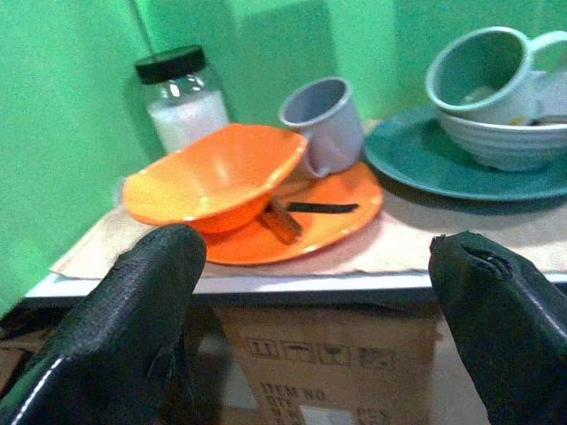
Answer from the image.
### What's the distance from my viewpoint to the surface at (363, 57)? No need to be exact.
48 cm

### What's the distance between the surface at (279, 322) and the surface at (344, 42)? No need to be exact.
40 cm

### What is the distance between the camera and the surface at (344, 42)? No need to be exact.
48 cm

